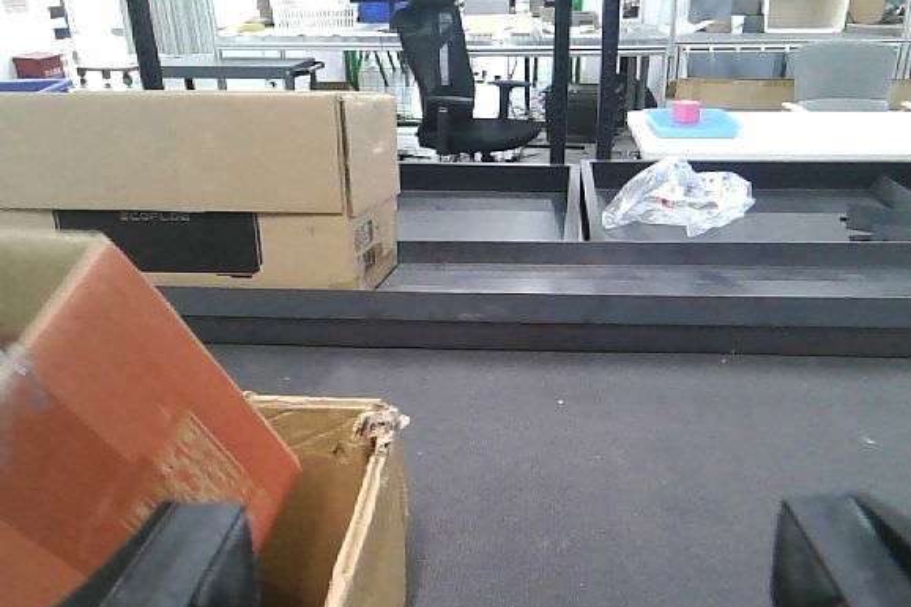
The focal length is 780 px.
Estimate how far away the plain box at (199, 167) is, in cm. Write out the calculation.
True size: about 12.4 cm
Opposite edges: (199, 92), (199, 210)
Apparent size = 210 - 92 = 118 px
Distance = focal length * true size / apparent size = 780 * 12.4 / 118 = 82.0 cm
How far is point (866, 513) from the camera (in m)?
0.097
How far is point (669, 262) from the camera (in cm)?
112.1
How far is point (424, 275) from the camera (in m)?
1.063
